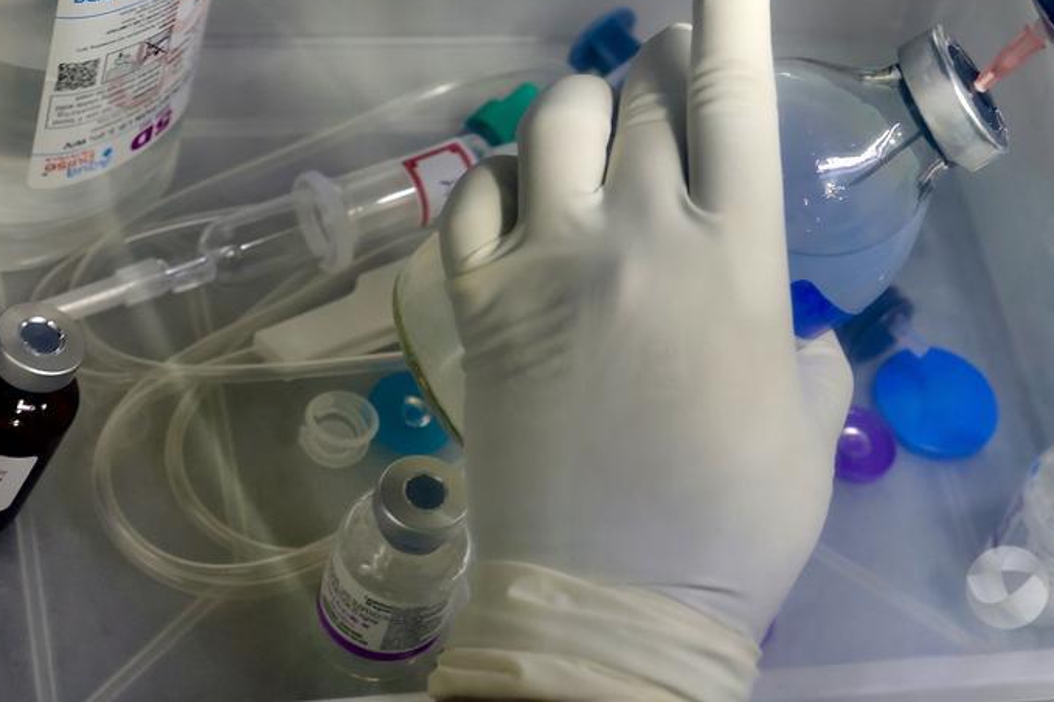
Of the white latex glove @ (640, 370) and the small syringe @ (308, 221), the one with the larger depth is the small syringe.
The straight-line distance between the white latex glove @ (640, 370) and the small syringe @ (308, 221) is 19.1 centimetres.
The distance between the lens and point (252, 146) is 81.8 centimetres.
